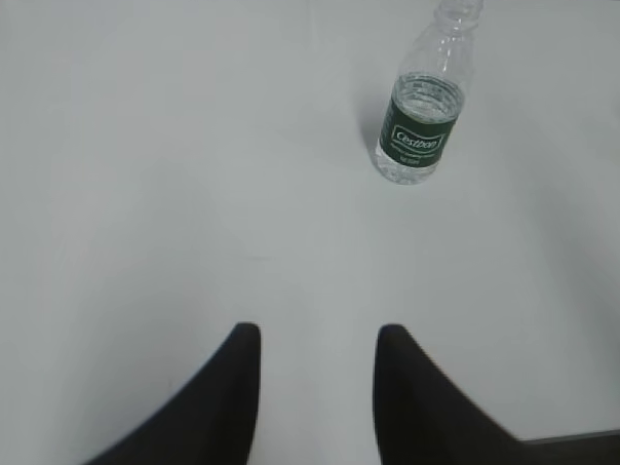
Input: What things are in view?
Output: A clear plastic bottle with a green label, a white table, and two dark gripper fingers.
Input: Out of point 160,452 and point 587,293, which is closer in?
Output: point 160,452
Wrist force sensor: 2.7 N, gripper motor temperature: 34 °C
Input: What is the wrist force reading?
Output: 2.7 N
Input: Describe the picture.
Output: A clear plastic bottle with a green label stands on a mostly bare white table, with two dark gripper fingers at the bottom edge.
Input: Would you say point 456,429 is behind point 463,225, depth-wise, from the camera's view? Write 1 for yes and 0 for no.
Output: 0
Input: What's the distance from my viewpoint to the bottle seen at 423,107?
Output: Roughly 39.6 cm from the viewpoint.
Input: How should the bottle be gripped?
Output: Gently, without squeezing it hard.
